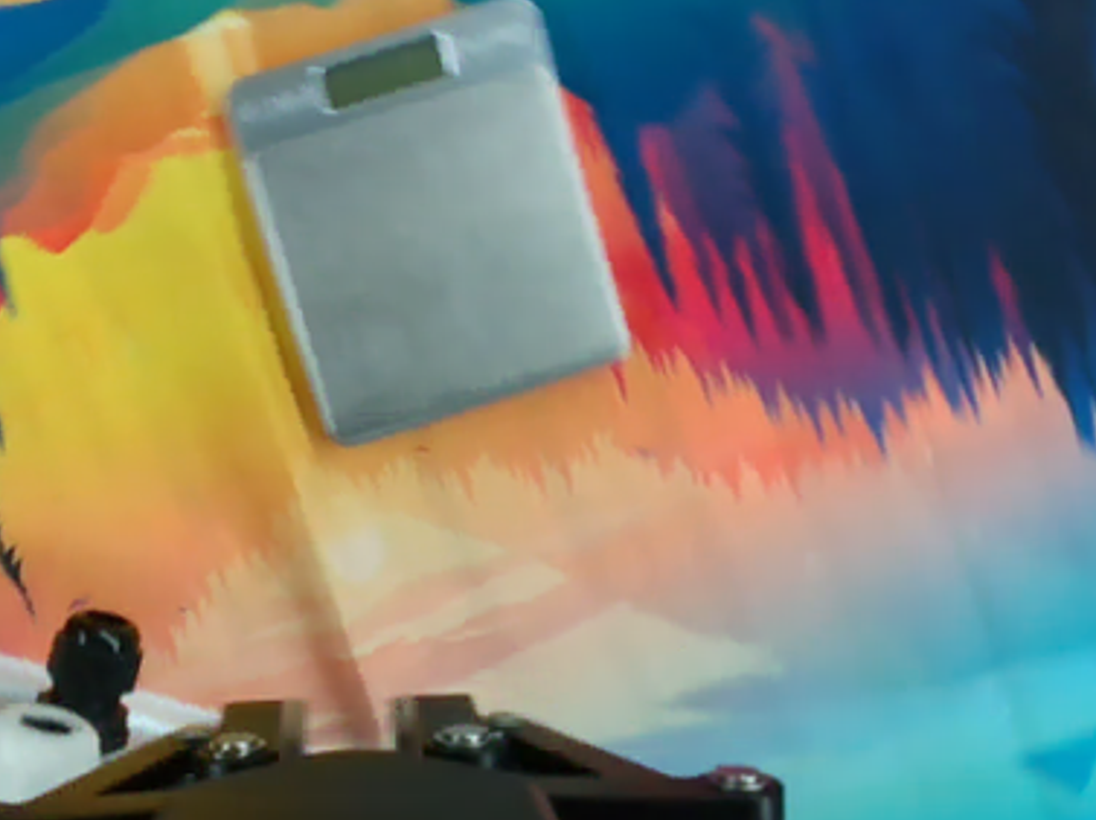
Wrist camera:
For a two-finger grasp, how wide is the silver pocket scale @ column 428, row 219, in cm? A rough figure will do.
11 cm
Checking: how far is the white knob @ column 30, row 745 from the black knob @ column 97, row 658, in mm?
90 mm
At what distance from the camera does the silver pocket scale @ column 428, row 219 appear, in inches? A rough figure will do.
17 in
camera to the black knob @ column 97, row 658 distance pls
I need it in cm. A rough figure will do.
37 cm
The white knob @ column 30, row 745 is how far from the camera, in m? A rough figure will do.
0.28 m
